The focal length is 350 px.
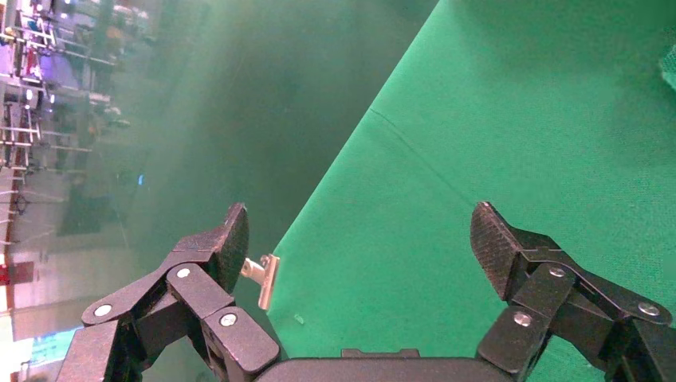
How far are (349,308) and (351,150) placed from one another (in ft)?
0.562

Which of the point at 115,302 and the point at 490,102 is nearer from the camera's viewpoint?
the point at 115,302

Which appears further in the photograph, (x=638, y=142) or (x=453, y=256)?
(x=453, y=256)

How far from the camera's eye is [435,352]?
0.313m

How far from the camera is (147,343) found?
99mm

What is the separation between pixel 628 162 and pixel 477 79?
4.70 inches

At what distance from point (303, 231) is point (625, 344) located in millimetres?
355

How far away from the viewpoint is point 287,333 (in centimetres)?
45.1

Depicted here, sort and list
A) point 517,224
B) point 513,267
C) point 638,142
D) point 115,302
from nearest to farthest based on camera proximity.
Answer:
point 115,302 → point 513,267 → point 638,142 → point 517,224

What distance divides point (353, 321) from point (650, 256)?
0.850 ft

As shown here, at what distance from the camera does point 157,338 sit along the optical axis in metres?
0.100

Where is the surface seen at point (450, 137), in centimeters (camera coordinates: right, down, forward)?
(9.5, -5.0, 29.6)

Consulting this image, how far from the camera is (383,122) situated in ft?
1.117

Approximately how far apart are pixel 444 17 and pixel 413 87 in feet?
0.202

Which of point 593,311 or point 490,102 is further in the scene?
point 490,102

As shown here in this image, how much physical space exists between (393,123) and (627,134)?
0.581 feet

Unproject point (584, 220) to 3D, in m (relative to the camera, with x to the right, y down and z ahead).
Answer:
(0.168, 0.018, 0.235)

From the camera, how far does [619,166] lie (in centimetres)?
22.3

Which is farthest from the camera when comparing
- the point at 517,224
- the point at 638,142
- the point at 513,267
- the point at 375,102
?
the point at 375,102

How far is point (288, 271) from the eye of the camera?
0.444m

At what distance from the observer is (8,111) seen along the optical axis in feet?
9.690

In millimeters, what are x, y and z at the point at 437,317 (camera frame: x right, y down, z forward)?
(88, 110, 309)

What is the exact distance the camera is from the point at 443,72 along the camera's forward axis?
0.298 meters
